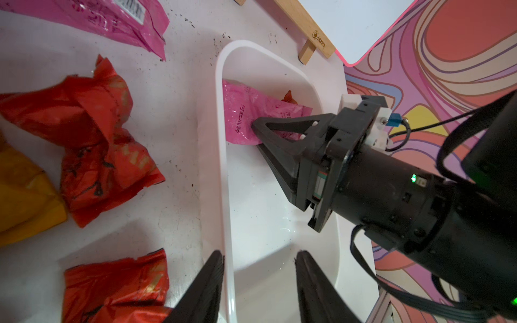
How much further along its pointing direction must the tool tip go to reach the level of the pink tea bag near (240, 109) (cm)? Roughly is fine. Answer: 12 cm
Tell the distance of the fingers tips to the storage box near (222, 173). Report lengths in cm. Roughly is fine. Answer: 6 cm
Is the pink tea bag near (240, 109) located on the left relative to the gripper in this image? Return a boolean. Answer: true
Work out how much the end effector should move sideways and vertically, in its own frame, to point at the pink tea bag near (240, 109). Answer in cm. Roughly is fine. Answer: left 2 cm; up 5 cm
